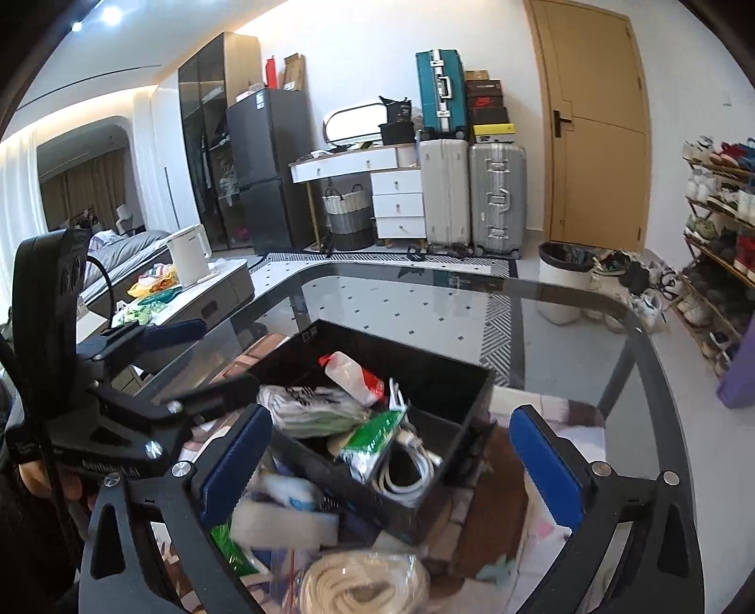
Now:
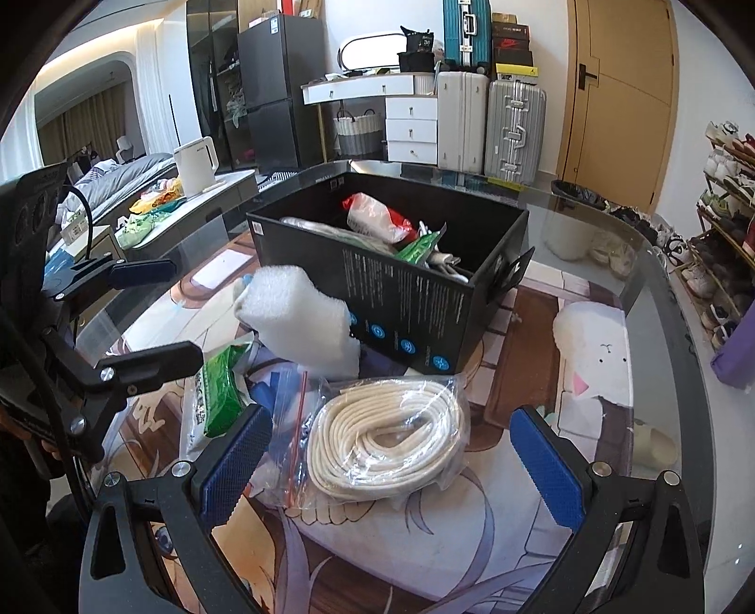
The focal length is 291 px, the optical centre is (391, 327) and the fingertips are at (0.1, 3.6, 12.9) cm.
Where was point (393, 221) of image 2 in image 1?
[367, 383]
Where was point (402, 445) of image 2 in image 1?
[374, 601]
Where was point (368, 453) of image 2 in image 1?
[347, 606]
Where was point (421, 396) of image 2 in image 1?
[387, 567]
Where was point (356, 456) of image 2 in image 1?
[338, 609]
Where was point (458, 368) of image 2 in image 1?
[420, 539]
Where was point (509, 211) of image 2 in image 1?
[477, 370]
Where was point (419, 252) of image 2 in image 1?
[384, 438]
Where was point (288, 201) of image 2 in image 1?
[265, 365]
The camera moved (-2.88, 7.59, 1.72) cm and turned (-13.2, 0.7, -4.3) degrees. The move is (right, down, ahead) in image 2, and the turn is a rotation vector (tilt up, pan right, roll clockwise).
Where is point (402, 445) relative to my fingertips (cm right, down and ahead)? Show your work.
In image 1: (374, 601)
Lens distortion: too large to triangulate
Depth by eye ~ 12.7 cm
Right of the camera ~ 0.5 cm
Down from the camera ~ 5.5 cm
Offset = (right, down, depth) - fingertips = (0.5, 5.5, 12.7) - (0.1, 3.6, 12.9) = (0.4, 1.9, -0.2) cm
Between the fingers? maybe
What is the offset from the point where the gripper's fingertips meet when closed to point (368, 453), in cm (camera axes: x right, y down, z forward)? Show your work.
In image 1: (347, 606)
Lens distortion: too large to triangulate
Depth by eye ~ 12.8 cm
Right of the camera ~ -1.1 cm
Down from the camera ~ 6.0 cm
Offset = (right, down, depth) - fingertips = (-1.1, 6.0, 12.8) - (0.1, 3.6, 12.9) = (-1.2, 2.4, -0.1) cm
Between the fingers? no
